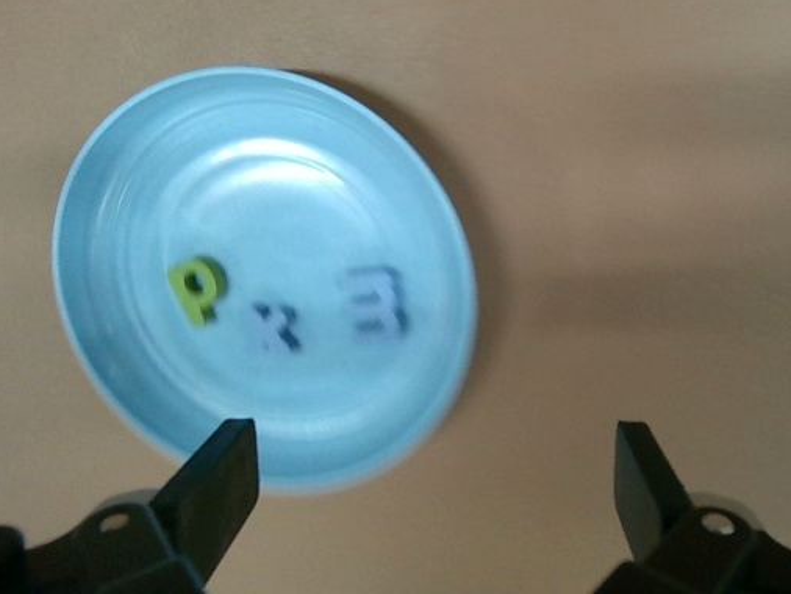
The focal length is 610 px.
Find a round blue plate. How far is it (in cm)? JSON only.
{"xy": [125, 172], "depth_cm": 28.3}
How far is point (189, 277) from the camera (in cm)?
29.3
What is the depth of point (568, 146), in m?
0.27
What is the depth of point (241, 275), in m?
0.29
